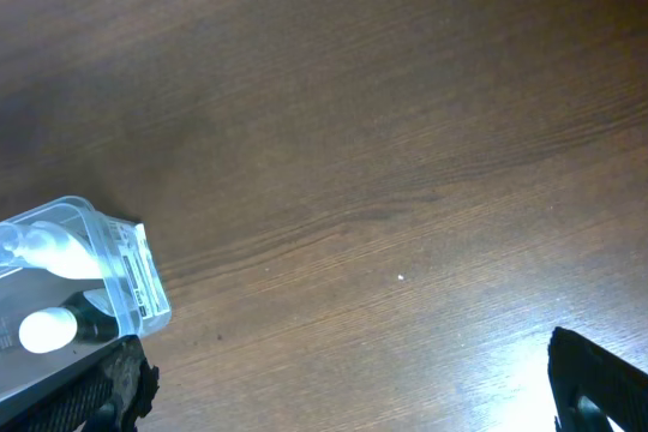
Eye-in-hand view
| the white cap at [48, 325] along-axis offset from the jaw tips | 15.2 cm |
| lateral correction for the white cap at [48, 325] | left |
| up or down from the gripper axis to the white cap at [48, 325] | down |
